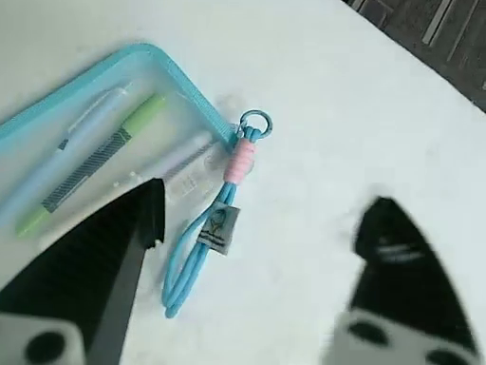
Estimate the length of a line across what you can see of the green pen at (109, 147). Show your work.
True size: about 14.2 cm
Edges: (18, 236), (162, 96)
Size in pixels = sqrt((162 - 18)^2 + (236 - 96)^2) = 201 px
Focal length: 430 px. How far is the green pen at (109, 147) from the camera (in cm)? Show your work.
Distance = focal length * true size / size in pixels = 430 * 14.2 / 201 = 30.4 cm
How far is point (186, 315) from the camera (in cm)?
30.1
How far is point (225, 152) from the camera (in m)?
0.338
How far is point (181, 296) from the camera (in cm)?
29.6
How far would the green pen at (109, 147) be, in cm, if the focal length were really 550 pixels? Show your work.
Distance = focal length * true size / size in pixels = 550 * 14.2 / 201 = 38.9 cm
